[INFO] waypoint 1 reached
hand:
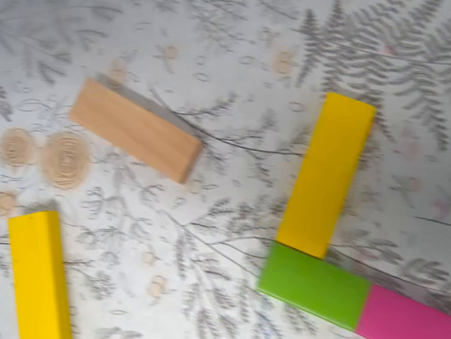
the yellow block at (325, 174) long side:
90 millimeters.
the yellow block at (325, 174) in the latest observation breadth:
31 millimeters.
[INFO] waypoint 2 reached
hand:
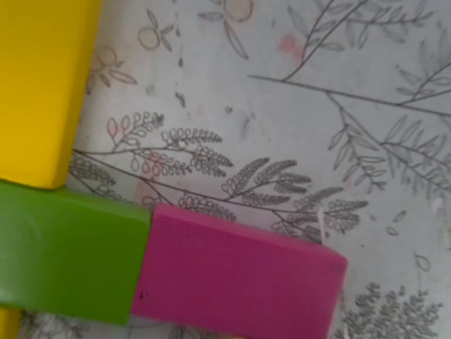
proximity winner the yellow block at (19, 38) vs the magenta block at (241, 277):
The yellow block.
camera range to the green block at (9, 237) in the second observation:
89 millimeters.
